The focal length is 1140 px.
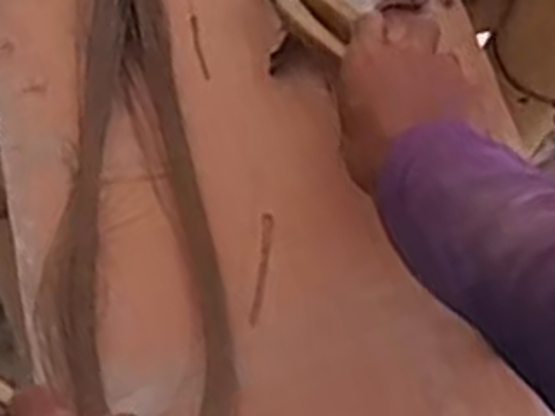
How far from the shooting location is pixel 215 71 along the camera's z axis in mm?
756

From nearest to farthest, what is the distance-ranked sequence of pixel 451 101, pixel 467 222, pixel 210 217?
pixel 467 222 < pixel 451 101 < pixel 210 217

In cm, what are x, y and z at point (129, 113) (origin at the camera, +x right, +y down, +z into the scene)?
(-9.7, -6.2, 74.0)

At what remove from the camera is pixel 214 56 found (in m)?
0.761

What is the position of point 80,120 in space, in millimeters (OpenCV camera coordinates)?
(-128, -57, 736)

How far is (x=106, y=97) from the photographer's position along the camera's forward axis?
0.743 metres

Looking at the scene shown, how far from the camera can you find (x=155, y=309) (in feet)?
2.239

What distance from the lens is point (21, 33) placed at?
0.765m

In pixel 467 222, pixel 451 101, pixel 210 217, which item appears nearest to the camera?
pixel 467 222

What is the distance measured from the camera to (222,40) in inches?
30.16

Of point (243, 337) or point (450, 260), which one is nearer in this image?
point (450, 260)

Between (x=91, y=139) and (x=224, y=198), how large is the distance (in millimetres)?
96

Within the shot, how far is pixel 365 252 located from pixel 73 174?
19.0cm

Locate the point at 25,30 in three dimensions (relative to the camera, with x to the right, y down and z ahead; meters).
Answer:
(-0.173, -0.122, 0.765)

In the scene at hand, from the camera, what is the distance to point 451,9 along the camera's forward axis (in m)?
0.793

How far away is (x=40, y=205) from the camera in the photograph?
27.97 inches

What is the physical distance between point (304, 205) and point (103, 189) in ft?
0.418

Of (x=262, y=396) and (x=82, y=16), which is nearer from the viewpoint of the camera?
(x=262, y=396)

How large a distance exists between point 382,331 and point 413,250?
0.381 feet

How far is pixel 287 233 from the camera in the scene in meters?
0.709

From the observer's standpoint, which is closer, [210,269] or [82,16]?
[210,269]

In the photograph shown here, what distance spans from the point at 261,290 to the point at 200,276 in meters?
0.038

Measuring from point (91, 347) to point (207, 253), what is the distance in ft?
0.297
